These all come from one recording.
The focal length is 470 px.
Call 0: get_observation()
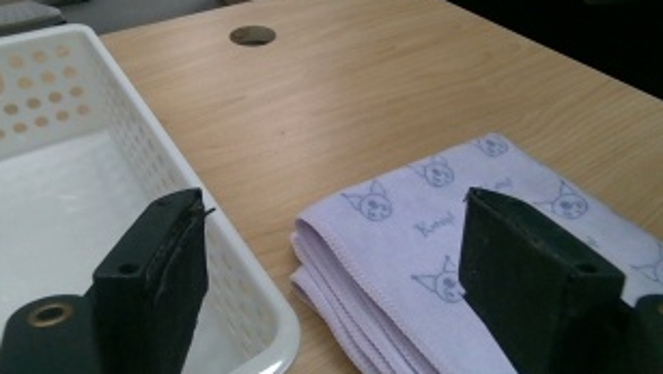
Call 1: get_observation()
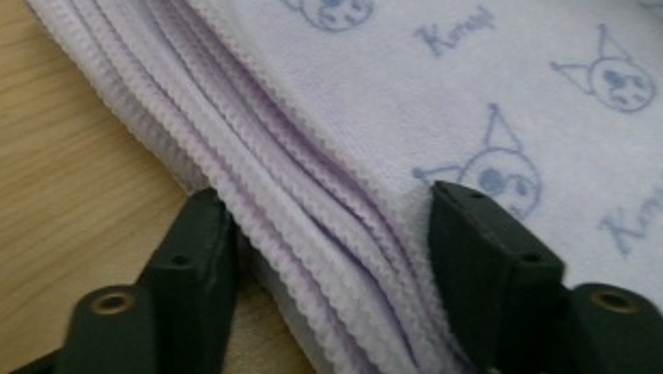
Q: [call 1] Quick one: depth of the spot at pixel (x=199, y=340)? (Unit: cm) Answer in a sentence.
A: The depth is 6.6cm.
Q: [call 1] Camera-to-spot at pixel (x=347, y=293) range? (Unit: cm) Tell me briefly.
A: Depth: 8.0cm.
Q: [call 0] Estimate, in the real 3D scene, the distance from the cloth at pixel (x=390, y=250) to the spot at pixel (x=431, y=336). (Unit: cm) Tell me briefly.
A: approx 5.0cm
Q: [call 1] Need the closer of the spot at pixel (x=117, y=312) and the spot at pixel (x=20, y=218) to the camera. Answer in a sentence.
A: The spot at pixel (x=117, y=312) is nearer.
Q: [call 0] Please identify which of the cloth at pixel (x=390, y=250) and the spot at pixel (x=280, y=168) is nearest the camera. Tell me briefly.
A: The cloth at pixel (x=390, y=250), I think.
